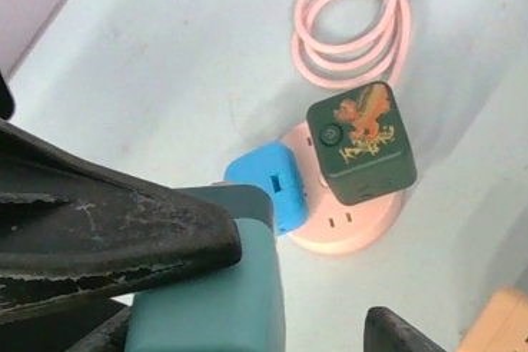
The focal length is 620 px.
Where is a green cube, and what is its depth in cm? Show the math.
Location: (359, 135)
Edges: (344, 94), (377, 195)
Apparent span = √((377 - 344)² + (195 - 94)²) = 106 px
True span ≈ 6.9 cm
Depth = focal length × true span / apparent span = 620 × 6.9 / 106 = 40.4 cm
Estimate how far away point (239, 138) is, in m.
0.515
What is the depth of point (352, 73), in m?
0.492
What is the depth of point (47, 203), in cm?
12.1
